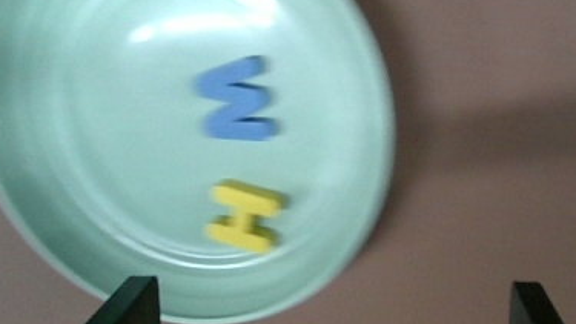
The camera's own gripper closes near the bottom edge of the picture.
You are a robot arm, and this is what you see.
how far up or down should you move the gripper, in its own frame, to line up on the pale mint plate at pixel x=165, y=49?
69 mm up
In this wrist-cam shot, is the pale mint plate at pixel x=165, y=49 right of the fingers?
no
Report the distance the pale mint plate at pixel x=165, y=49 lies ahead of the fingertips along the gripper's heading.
120 mm
